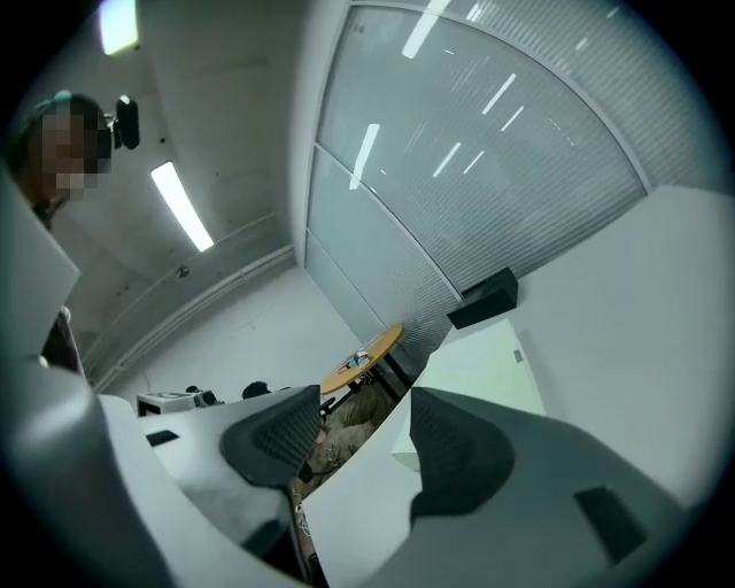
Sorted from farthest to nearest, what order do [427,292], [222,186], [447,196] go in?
[222,186], [427,292], [447,196]

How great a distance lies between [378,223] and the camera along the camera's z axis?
1.17 metres

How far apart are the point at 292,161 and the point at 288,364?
8.885 feet

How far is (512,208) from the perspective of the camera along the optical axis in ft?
1.79

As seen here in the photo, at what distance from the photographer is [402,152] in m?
0.74

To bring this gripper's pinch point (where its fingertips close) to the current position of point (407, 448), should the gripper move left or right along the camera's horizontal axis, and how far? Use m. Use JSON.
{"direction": "right", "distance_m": 0.068}

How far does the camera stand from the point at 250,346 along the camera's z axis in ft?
7.95

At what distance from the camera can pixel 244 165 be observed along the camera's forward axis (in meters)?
1.67

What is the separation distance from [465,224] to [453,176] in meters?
0.23

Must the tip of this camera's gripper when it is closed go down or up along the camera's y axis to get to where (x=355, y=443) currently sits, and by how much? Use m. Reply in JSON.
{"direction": "down", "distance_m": 0.587}

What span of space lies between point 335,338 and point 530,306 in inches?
102.06

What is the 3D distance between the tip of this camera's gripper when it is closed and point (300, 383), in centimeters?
284.6

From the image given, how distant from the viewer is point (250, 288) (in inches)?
105.46

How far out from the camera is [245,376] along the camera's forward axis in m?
2.27

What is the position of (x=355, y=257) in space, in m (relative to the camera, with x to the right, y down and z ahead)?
(-0.127, -0.379, 1.625)

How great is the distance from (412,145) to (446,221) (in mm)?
421

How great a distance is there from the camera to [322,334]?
8.801 ft

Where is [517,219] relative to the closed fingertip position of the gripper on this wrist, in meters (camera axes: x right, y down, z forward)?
(0.625, -0.376, 0.447)

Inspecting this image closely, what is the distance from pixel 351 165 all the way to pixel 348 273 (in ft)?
3.57

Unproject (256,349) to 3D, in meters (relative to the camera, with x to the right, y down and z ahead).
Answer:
(-1.789, 0.834, 2.428)

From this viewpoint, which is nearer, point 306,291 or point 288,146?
point 288,146

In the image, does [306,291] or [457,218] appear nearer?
[457,218]

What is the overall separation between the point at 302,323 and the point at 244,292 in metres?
1.21

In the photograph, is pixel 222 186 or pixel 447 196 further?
pixel 222 186

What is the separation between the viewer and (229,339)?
2373 millimetres

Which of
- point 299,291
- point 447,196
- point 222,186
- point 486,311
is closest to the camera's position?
point 486,311

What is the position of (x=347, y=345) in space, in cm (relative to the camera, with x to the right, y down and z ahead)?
(-34.1, 76.3, 270.3)
